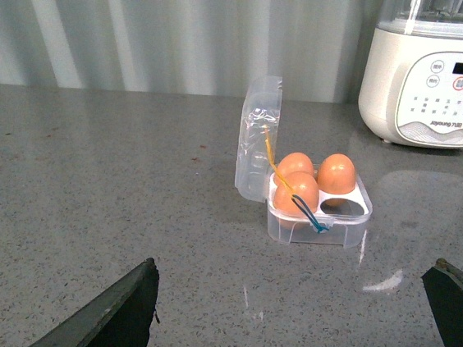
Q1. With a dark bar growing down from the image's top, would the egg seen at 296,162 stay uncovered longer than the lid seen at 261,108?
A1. yes

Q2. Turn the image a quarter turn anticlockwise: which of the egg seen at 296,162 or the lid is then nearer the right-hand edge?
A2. the egg

